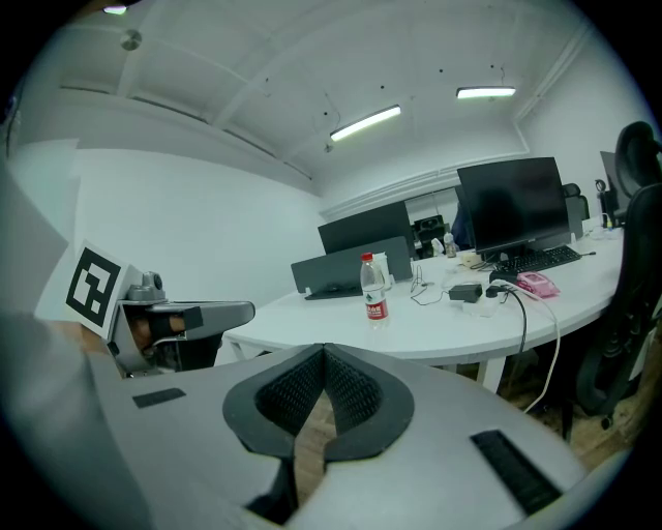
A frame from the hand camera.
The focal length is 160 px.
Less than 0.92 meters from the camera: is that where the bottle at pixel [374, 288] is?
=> yes
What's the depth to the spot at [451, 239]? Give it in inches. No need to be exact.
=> 40
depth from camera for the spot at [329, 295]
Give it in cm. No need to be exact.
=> 94
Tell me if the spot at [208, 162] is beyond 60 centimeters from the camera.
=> yes
